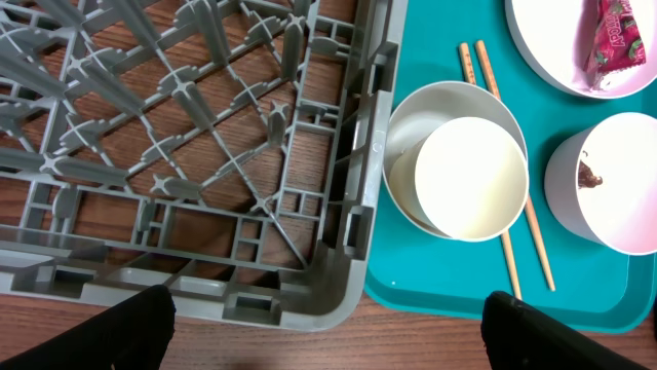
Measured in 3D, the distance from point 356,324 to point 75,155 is twenty-six centimetres.
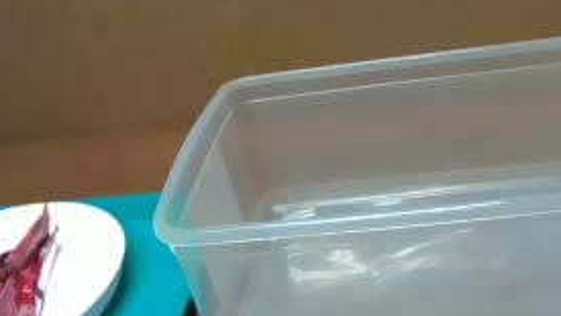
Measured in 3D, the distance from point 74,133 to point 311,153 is thirty-three centimetres.
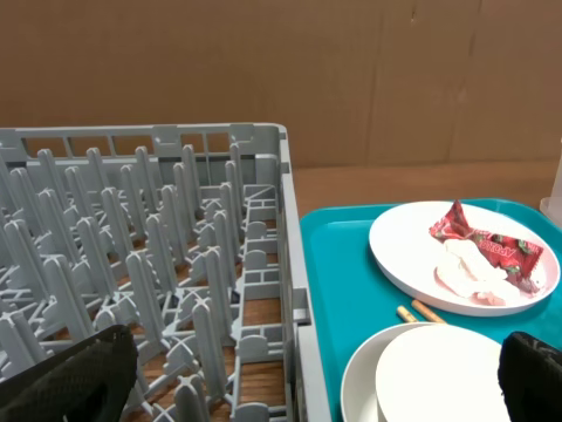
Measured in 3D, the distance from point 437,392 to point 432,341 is three centimetres.
